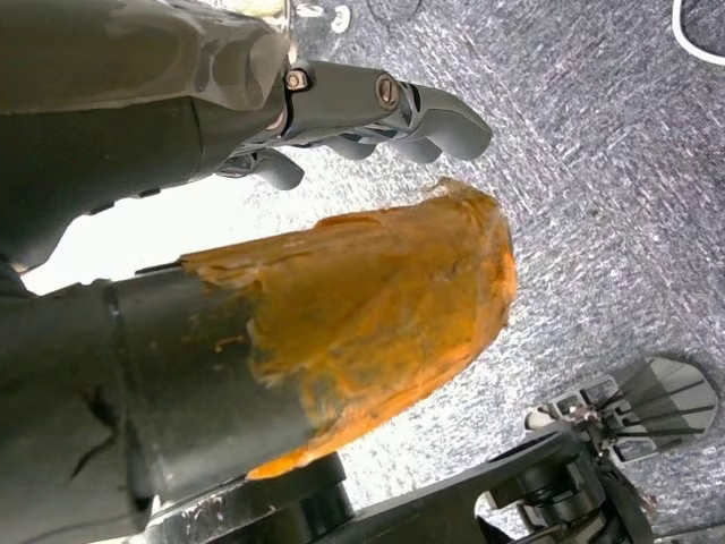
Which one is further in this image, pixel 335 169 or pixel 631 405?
pixel 335 169

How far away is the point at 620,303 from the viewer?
0.622 meters

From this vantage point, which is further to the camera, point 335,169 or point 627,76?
point 335,169

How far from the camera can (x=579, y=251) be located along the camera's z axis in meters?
0.658

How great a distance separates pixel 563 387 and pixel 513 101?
414 mm

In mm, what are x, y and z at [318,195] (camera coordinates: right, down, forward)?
(-91, -160, 1017)

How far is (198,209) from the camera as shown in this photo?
1.318 metres

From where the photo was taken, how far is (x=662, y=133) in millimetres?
584

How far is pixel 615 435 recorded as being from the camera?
1.968ft

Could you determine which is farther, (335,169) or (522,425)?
(335,169)

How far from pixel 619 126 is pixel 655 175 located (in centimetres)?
7.8

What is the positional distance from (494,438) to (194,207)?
986mm

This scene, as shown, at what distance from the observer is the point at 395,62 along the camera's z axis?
855mm

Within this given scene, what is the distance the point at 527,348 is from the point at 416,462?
11.59 inches

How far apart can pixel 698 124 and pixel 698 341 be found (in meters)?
0.249

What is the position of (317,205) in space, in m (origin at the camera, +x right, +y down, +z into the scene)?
(-0.094, -0.138, 1.018)

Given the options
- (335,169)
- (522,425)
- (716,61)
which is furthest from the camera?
(335,169)

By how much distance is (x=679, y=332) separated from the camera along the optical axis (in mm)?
577

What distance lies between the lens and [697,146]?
1.835 ft

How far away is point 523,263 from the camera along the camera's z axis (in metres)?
0.712

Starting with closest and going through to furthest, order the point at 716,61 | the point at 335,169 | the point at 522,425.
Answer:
the point at 716,61 → the point at 522,425 → the point at 335,169

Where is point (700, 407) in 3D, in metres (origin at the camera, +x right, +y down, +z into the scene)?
(0.381, 0.152, 0.553)

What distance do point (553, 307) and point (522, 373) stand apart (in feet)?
0.353
